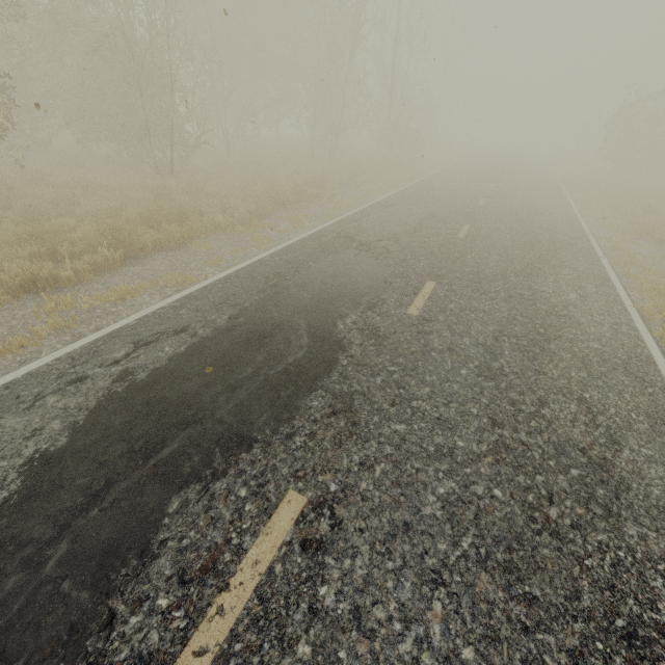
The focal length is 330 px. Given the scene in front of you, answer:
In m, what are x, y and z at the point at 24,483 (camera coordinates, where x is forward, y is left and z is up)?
(2.71, 2.51, -1.23)

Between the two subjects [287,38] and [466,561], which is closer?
[466,561]

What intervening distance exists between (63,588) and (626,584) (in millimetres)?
3890

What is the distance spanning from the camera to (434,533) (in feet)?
8.48

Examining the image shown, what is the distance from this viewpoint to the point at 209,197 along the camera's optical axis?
1159cm

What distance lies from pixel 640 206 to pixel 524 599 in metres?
19.9

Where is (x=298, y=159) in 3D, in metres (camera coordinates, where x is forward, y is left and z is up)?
(20.83, 2.12, 10.84)

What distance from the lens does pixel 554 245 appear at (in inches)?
369

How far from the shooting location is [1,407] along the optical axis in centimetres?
338

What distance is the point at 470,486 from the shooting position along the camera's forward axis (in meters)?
2.94

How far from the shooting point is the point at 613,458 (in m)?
3.38

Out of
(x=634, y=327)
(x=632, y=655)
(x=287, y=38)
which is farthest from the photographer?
(x=287, y=38)

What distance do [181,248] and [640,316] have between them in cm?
963

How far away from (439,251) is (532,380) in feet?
14.9

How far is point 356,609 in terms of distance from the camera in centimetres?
215

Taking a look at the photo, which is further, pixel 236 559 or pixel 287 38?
pixel 287 38

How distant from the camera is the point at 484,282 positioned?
6742 millimetres

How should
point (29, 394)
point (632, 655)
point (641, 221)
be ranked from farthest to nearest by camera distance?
point (641, 221) → point (29, 394) → point (632, 655)

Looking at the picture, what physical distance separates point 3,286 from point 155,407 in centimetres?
471

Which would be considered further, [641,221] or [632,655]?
[641,221]

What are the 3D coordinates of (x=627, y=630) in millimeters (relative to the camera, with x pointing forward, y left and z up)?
(2207, -1955, -1976)

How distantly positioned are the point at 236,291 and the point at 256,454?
11.3 ft
